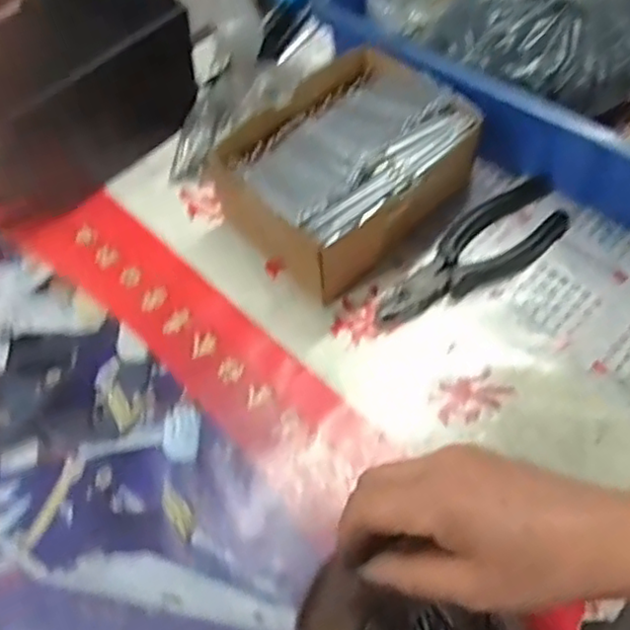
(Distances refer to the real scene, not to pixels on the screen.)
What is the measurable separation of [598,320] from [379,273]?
152 millimetres

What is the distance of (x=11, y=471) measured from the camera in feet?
1.37

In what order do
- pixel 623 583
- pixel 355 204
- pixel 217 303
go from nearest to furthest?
1. pixel 623 583
2. pixel 355 204
3. pixel 217 303

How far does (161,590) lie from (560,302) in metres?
0.32

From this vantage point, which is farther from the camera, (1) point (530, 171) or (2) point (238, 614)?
(1) point (530, 171)

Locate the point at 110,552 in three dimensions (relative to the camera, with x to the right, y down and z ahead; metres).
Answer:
(-0.121, 0.140, 0.391)

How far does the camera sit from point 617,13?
0.48 metres

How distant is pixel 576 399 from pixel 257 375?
0.21 m

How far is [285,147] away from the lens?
0.47 meters

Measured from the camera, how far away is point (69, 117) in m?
0.49

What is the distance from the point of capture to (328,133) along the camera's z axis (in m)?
0.47

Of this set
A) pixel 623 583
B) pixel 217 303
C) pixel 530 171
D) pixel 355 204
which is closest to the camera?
pixel 623 583

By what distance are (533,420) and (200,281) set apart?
24.7cm

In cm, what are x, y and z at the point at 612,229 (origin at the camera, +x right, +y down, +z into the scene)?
(21.6, -6.2, 48.0)

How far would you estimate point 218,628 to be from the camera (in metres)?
0.37

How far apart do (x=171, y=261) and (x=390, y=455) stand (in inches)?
8.48

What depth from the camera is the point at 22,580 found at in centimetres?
38.5

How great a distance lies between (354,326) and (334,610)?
0.600 feet

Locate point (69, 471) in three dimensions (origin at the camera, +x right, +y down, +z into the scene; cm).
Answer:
(-15.4, 9.8, 41.5)

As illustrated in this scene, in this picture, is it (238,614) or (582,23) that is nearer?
(238,614)

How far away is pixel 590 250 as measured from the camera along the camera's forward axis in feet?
1.56

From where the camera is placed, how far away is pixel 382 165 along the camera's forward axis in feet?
1.44

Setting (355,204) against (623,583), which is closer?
(623,583)
